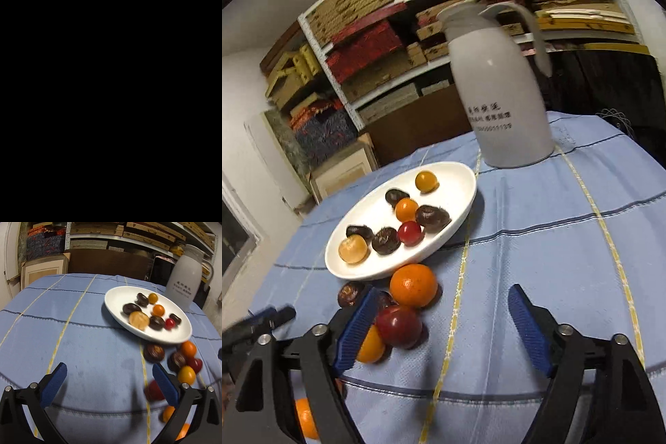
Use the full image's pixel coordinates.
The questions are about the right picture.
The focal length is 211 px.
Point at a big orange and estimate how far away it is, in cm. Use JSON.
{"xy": [413, 286], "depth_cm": 18.1}
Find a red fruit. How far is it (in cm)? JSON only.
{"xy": [398, 325], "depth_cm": 15.5}
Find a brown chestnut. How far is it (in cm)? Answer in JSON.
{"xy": [348, 294], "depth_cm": 22.3}
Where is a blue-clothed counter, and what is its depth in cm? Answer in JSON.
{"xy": [562, 238], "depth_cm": 18.6}
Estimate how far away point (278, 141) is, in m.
1.103
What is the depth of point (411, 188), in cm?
38.9
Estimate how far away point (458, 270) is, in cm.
21.7
